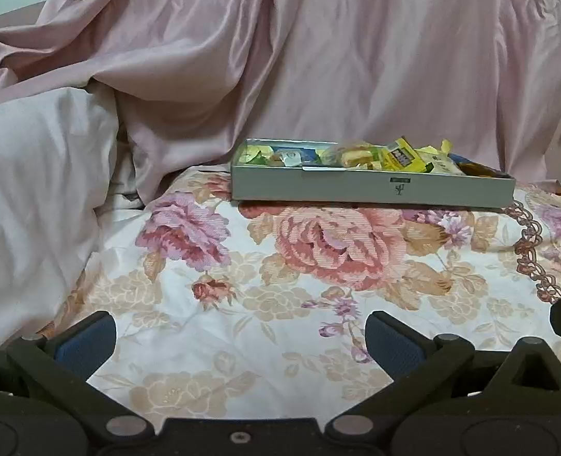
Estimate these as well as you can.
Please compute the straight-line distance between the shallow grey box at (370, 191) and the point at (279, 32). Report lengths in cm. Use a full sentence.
The direct distance between the shallow grey box at (370, 191) and the point at (279, 32) works out to 31.5 cm.
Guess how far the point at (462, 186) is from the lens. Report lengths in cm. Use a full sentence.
The point at (462, 186) sits 41.3 cm from the camera.
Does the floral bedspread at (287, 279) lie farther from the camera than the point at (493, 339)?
yep
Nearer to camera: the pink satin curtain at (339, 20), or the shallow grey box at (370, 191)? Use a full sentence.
In this photo, of the pink satin curtain at (339, 20) and the shallow grey box at (370, 191), the one closer to the camera is the shallow grey box.
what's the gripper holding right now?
it isn't holding anything.
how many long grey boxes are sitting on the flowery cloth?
there's just one.
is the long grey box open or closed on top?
open on top
